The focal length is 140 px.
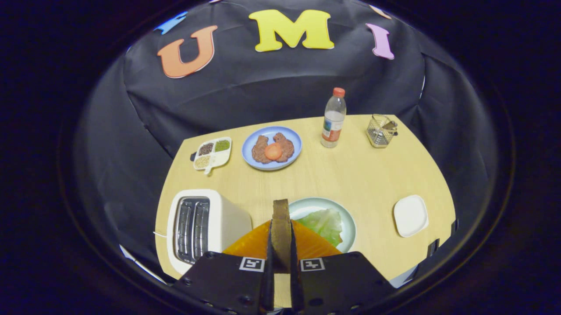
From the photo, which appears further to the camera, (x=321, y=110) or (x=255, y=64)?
(x=321, y=110)

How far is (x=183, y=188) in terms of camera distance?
40.5 centimetres

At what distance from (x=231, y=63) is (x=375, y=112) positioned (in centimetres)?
89.7

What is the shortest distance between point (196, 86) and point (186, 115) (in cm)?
19.0

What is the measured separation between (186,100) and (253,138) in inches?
17.45

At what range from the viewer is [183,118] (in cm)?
57.3

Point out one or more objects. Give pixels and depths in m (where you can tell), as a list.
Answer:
- pale green leafy greens (325, 224): 0.292 m
- round plate (348, 227): 0.276 m
- white toaster (204, 225)

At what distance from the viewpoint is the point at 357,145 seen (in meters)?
0.48

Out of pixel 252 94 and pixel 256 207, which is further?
pixel 252 94

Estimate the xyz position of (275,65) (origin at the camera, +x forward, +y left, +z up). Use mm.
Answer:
(481, 39, 483)

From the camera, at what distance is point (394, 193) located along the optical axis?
326 mm

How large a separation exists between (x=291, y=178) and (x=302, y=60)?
1.906 feet

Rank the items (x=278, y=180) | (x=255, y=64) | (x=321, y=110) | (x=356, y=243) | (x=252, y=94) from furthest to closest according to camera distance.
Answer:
(x=321, y=110) → (x=252, y=94) → (x=255, y=64) → (x=278, y=180) → (x=356, y=243)

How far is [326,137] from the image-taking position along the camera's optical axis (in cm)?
44.6

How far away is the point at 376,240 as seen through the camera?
9.54 inches

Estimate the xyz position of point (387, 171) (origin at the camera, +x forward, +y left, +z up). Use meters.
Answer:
(0.384, -0.349, -0.043)

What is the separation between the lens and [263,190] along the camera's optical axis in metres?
0.40

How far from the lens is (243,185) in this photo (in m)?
0.41
